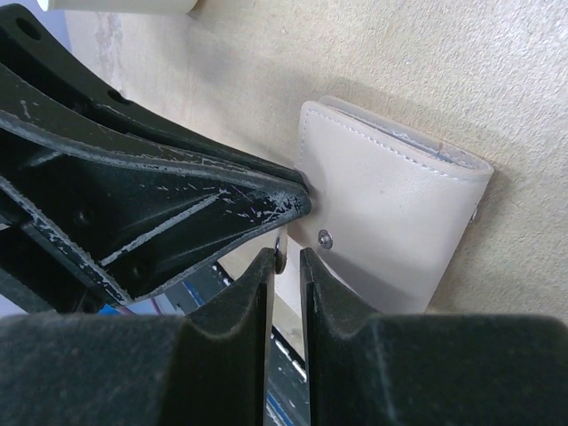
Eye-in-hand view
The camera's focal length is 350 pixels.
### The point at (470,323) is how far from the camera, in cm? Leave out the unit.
3.4

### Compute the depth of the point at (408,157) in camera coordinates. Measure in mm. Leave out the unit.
108

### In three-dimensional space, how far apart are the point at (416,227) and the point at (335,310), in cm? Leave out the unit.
4.8

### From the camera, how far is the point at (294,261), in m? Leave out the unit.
0.172

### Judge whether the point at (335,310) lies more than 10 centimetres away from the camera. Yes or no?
no

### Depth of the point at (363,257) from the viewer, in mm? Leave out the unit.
133

